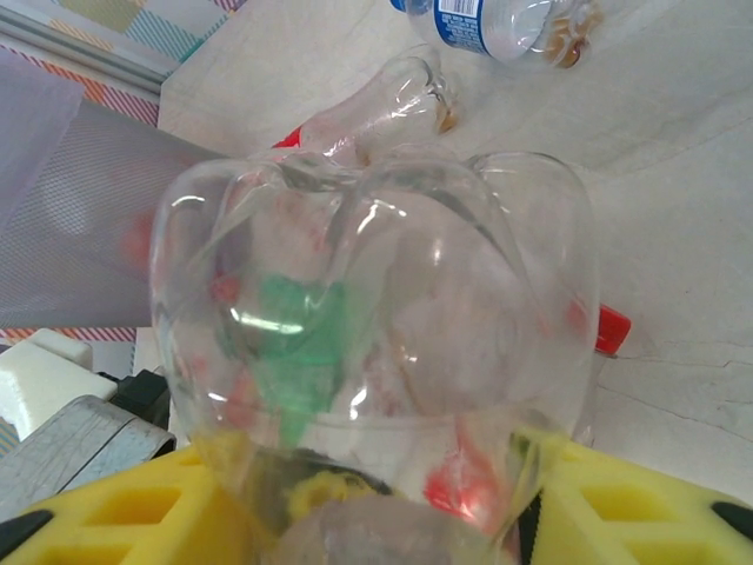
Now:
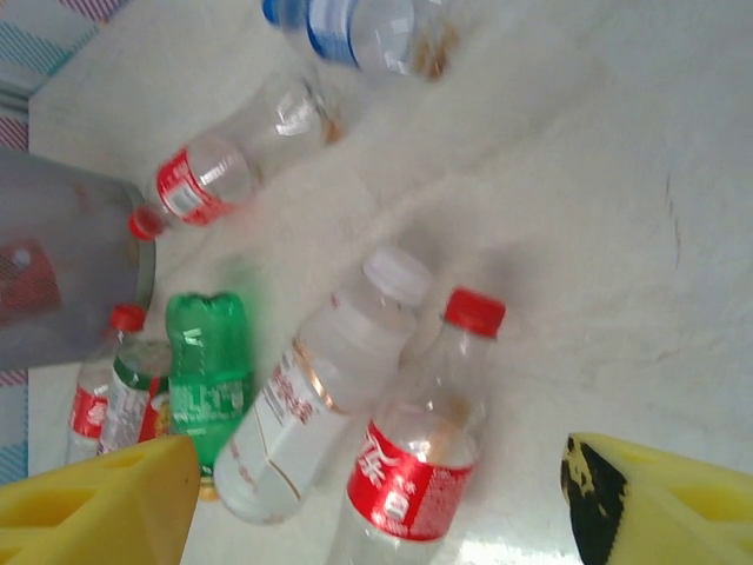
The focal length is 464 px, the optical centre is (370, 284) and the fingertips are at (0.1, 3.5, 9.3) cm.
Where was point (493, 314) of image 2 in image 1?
[615, 329]
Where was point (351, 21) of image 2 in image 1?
[483, 4]
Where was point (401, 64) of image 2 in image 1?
[534, 47]
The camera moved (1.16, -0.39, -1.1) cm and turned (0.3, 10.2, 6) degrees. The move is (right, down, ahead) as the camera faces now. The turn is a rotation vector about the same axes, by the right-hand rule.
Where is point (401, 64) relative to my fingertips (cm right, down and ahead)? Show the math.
Match in image 1: (534, 47)
Lens distortion: small
Without the rotation = (534, 47) rotated by (-0.3, -10.2, -6) degrees = (422, 49)
Disparity in x = 422 - 401 = 21 px
Pixels from centre = 422 - 370 = 52 px
Depth = (focal length * move right - pixels from centre * move ahead) / disparity = (464 * 1.16 - 52 * (-1.1)) / 21 = (538.24 - (-57.2)) / 21 = 595.44 / 21 = 28.4 cm
Right of the camera = (x - centre x) * depth / focal length = (401 - 370) * 28.4 / 464 = 1.9 cm
Down from the camera = (y - centre y) * depth / focal length = (64 - 284) * 28.4 / 464 = -13.5 cm
Offset = (right, down, depth) - fingertips = (1.9, -13.5, 28.4) - (0.1, 3.5, 9.3) = (1.8, -17.0, 19.1) cm
Between the fingers? no
